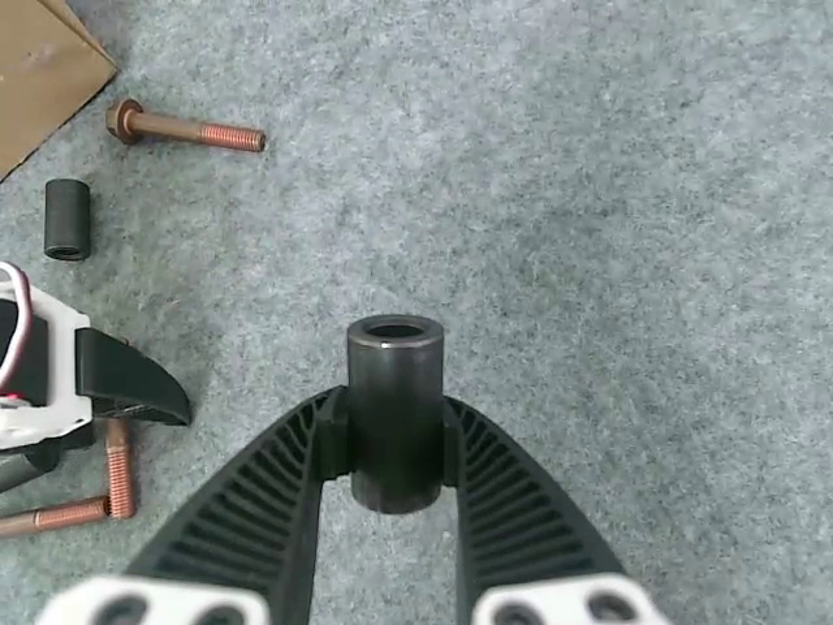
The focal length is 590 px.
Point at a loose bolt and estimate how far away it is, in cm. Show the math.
Position in the image: (182, 126)
Endpoints: (105, 116), (259, 152)
Size in pixels = √((259 - 105)² + (152 - 116)²) = 158 px
Real size ≈ 7.4 cm
Depth = focal length · real size / size in pixels = 590 · 7.4 / 158 = 27.6 cm
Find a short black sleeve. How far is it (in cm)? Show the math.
Position in the image: (69, 219)
Endpoints: (67, 179), (67, 259)
Size in pixels = 259 - 179 = 80 px
Real size ≈ 3.7 cm
Depth = focal length · real size / size in pixels = 590 · 3.7 / 80 = 27.3 cm
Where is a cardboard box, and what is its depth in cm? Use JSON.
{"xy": [40, 67], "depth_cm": 26.1}
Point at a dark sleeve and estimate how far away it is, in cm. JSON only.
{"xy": [395, 379], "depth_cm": 11.6}
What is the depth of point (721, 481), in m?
0.210
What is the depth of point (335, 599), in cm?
22.5
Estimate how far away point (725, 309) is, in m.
0.222
